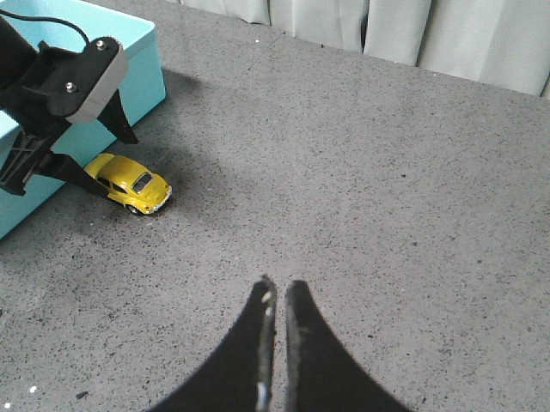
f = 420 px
Of the two, the spot at (80, 64) and the spot at (302, 258), the one nearest the camera is the spot at (80, 64).
From where the picture was taken, the spot at (186, 97) is about 58 cm away.
The range from the camera to the spot at (505, 185) is 46 cm.
